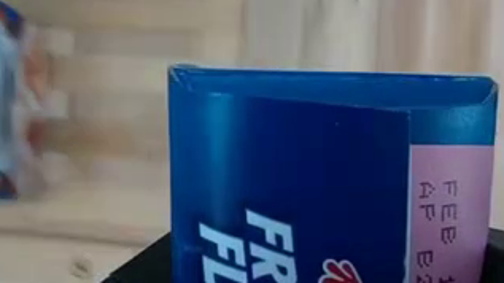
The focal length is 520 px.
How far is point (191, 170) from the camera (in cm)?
6.8
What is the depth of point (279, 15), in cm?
39.6
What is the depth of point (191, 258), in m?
0.068
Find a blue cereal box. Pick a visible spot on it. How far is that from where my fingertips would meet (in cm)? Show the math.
Where the fingertips would meet: at (298, 237), depth ≈ 11.0 cm
Blue cereal box: at (333, 164), depth ≈ 6.4 cm
Forward = object depth - fingertip depth = 6.4 - 11.0 = -4.6 cm
Right of the fingertips ≈ 0.0 cm
Down from the fingertips ≈ -1.7 cm
Total distance = sqrt(forward^2 + right^2 + down^2) = sqrt((-4.6)^2 + 0.0^2 + (-1.7)^2) = 4.9 cm
